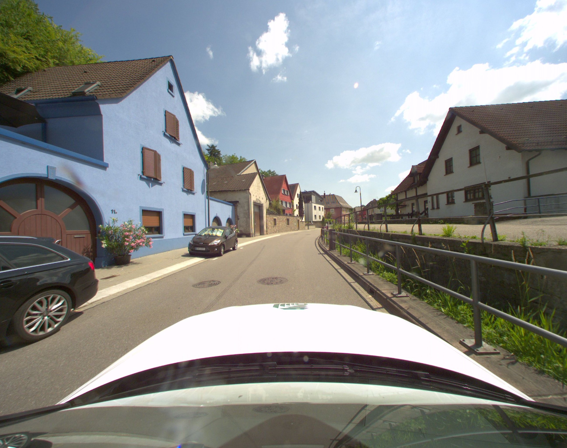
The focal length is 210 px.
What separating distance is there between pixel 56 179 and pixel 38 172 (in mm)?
434

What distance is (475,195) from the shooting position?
15801mm

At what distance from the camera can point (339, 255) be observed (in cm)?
914

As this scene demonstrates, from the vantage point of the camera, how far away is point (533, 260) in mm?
2830

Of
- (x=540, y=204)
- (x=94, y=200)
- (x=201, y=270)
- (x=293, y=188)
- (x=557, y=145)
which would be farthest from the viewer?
(x=293, y=188)

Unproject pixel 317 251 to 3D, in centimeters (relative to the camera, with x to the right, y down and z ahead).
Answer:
(167, 158, 1192)

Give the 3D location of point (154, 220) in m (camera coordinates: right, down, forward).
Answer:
(-7.15, -0.12, 11.42)

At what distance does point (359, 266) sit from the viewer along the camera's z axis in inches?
265

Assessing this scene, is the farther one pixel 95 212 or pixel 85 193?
pixel 95 212

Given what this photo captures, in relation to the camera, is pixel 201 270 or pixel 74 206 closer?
pixel 201 270

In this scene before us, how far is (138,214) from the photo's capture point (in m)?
10.1

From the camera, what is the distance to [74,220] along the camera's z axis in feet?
27.5

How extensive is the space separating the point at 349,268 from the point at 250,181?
21.1m

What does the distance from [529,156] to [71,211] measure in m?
23.2

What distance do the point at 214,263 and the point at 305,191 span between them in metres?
60.9

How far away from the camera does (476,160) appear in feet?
52.1

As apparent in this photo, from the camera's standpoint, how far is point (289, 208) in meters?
45.9

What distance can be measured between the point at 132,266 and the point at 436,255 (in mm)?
9978

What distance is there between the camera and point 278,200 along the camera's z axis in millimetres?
40951

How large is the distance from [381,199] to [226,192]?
28150 millimetres

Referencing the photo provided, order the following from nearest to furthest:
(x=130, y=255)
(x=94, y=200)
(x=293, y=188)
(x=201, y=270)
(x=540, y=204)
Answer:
1. (x=201, y=270)
2. (x=94, y=200)
3. (x=130, y=255)
4. (x=540, y=204)
5. (x=293, y=188)

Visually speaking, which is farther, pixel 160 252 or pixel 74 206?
pixel 160 252

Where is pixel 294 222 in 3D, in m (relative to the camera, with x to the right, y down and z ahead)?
(1.45, -0.12, 41.41)
